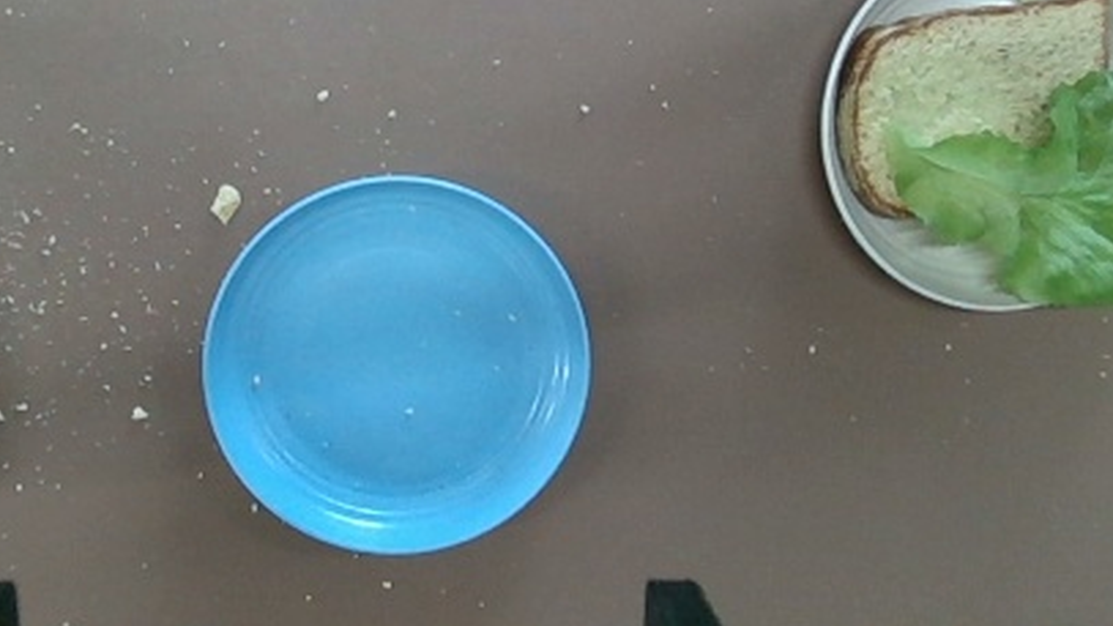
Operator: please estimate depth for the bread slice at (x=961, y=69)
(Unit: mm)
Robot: 539 mm
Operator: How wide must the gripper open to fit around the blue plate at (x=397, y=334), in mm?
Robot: 197 mm
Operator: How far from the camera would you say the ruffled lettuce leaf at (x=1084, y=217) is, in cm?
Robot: 53.2 cm
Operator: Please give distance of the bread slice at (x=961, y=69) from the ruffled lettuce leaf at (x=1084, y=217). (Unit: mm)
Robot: 96 mm
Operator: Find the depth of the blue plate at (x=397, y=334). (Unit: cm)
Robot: 55.8 cm
